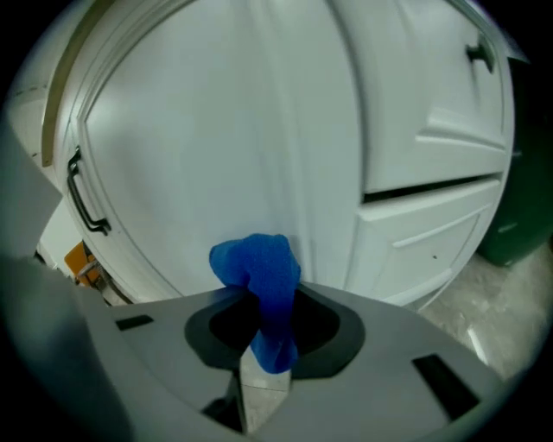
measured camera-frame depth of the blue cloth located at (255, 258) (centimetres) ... 8.0
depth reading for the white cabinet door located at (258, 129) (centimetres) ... 6.0
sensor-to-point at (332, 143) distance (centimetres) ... 6.0
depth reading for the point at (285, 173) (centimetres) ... 7.0
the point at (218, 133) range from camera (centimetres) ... 6.1
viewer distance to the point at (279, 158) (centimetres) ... 6.7
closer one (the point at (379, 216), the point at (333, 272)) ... point at (379, 216)
